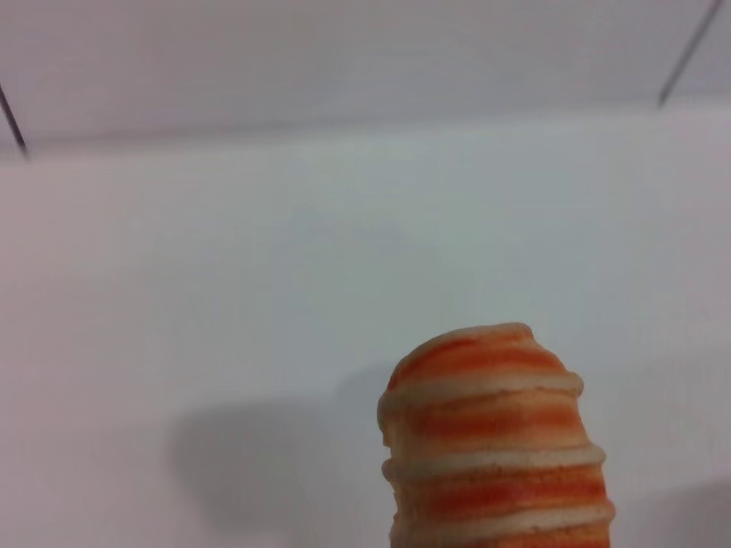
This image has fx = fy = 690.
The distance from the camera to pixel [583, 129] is 46.0 cm.
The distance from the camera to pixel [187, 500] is 32.2 cm.
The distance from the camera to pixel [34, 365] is 34.9 cm.
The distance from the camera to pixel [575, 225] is 41.9 cm.
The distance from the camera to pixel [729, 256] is 41.4 cm.
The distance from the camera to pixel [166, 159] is 42.1 cm.
